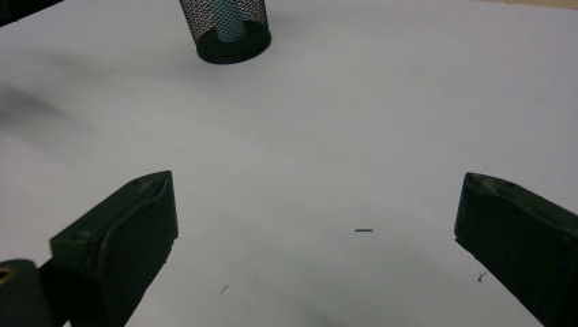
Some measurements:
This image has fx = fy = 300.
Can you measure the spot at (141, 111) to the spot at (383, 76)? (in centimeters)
Approx. 21.7 cm
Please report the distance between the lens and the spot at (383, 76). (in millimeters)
Approx. 258 mm
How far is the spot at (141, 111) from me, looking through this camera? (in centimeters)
Approx. 26.4 cm
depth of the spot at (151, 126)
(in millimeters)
Approx. 248 mm
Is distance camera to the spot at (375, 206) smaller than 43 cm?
Yep
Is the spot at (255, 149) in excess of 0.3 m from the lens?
Nope
